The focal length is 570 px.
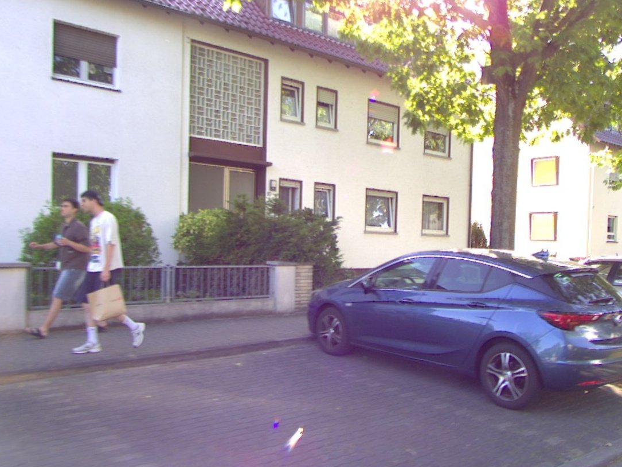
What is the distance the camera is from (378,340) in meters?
6.79

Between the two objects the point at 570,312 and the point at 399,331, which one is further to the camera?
the point at 399,331

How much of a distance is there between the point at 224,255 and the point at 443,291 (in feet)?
23.4

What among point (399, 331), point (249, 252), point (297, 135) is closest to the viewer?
point (399, 331)

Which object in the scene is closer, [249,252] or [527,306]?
[527,306]

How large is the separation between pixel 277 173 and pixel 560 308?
38.9ft

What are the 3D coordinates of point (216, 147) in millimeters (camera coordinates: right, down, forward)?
(-2507, -2205, 15359)

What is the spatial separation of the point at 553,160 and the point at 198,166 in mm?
21172

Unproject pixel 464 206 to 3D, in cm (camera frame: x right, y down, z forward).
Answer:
(590, -100, 2172)

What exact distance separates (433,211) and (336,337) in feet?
47.7

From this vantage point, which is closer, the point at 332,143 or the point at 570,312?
the point at 570,312

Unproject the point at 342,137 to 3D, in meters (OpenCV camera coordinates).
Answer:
(1.00, -2.88, 17.86)

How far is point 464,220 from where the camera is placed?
21.7 m

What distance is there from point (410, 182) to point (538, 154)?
1334 centimetres

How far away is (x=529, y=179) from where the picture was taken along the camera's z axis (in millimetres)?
30526

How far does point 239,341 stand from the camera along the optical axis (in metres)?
7.42

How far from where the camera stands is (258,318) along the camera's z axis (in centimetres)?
936

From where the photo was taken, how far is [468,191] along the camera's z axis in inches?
860

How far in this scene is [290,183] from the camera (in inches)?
657

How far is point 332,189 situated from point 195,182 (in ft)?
14.9

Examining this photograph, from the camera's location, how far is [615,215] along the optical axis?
29960 millimetres

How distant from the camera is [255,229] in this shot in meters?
11.4

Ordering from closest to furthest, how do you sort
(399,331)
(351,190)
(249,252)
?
(399,331) < (249,252) < (351,190)
